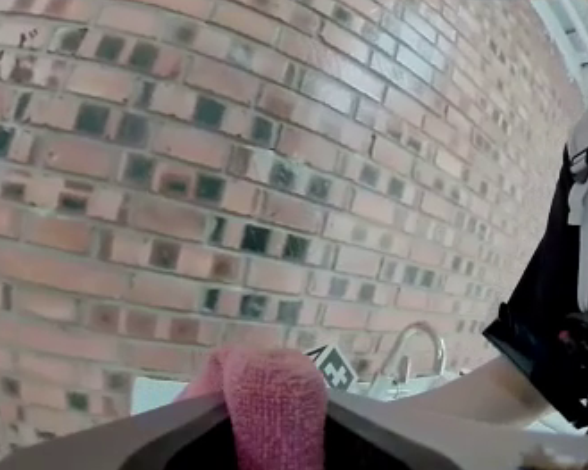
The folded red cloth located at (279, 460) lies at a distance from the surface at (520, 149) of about 113.7 cm.
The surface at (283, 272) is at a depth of 49.6 cm.
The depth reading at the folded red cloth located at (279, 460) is 6.5 cm.
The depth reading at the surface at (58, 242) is 34.9 cm.
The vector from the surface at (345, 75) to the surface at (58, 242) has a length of 58.9 cm.
